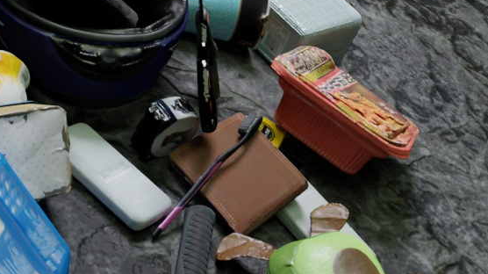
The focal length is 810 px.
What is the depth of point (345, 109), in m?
0.92
